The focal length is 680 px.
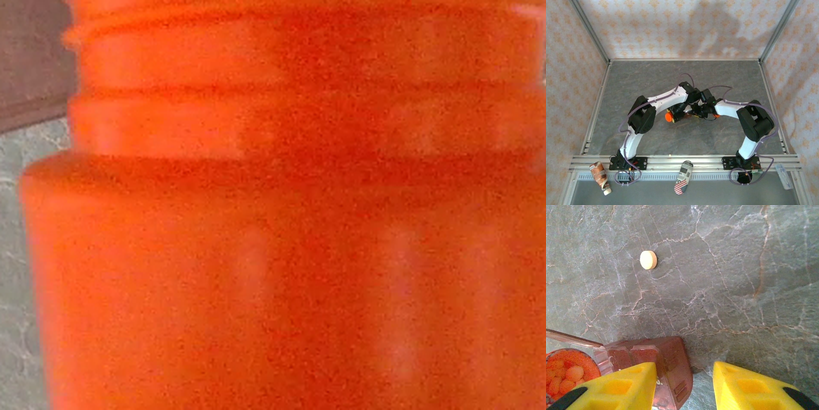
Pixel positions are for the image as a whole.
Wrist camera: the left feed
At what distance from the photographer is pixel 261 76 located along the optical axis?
0.167ft

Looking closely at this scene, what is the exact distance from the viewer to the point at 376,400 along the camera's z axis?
49 mm

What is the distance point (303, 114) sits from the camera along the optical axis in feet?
0.17

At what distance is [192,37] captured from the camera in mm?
52

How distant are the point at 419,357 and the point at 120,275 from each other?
0.92 inches

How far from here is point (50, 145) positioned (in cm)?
14.8

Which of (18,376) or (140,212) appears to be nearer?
(140,212)

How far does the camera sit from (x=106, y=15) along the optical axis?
5.6 cm

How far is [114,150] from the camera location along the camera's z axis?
5.7 cm

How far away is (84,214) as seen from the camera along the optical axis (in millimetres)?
53

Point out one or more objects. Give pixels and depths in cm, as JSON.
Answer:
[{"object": "orange bottle", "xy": [312, 338], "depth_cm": 4.9}]

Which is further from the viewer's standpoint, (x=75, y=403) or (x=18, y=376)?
(x=18, y=376)

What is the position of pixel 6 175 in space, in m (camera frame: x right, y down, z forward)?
(-0.059, -0.006, 0.157)

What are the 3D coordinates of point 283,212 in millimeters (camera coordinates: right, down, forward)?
(1, 1, 48)
